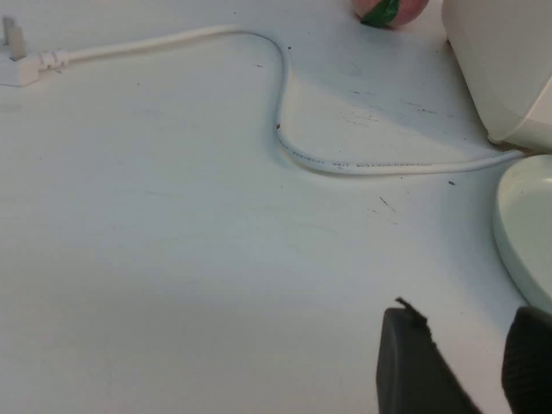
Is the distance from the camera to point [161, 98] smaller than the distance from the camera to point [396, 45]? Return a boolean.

true

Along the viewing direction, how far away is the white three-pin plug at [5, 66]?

Seen from the camera, the white three-pin plug at [5, 66] lies at a depth of 30.5 centimeters.

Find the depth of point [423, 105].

From the lens, point [423, 105] is about 42.0 centimeters away.

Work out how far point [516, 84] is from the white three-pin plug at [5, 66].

In the real scene, point [516, 84] and the white three-pin plug at [5, 66] are separated by 33.1 centimeters, point to point.

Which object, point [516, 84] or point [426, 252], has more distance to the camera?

Of point [516, 84] and point [426, 252], the one sitting further away is point [516, 84].

